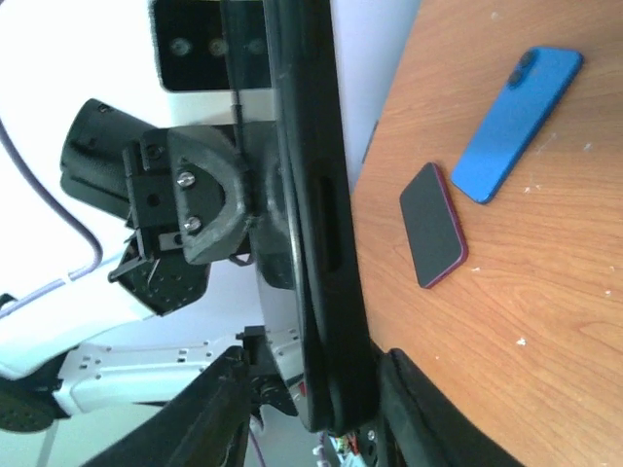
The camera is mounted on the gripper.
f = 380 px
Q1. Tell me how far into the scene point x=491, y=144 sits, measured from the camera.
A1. approximately 37.0 cm

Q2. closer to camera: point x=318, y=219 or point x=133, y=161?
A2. point x=318, y=219

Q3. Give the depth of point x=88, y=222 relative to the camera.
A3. approximately 65.5 cm

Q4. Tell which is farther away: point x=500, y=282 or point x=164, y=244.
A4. point x=500, y=282

